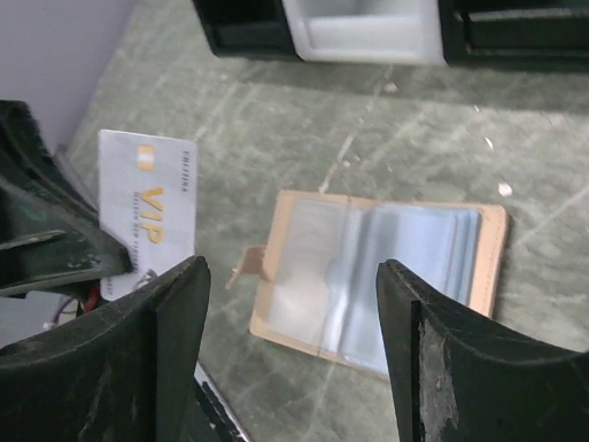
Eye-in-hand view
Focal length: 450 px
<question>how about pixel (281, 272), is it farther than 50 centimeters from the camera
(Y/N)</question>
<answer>N</answer>
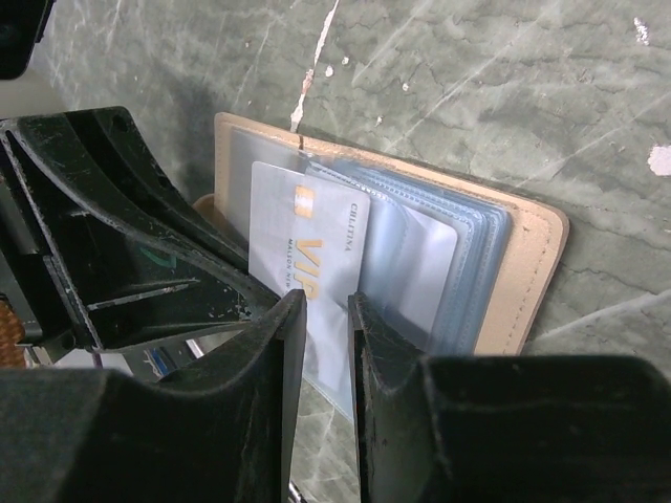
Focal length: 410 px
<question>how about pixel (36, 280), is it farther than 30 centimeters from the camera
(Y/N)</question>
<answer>N</answer>
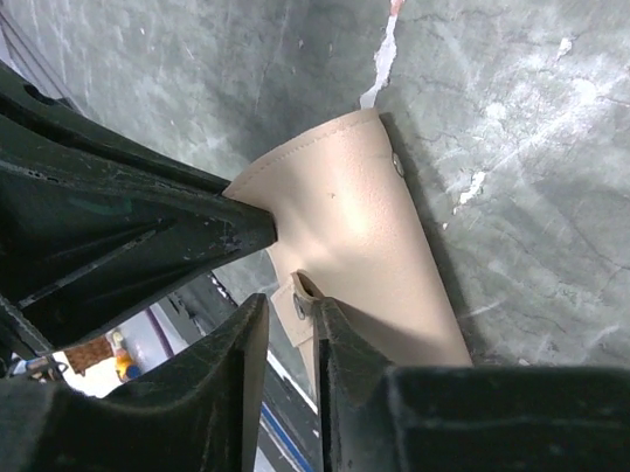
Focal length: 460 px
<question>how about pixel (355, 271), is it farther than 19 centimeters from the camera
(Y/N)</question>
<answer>N</answer>
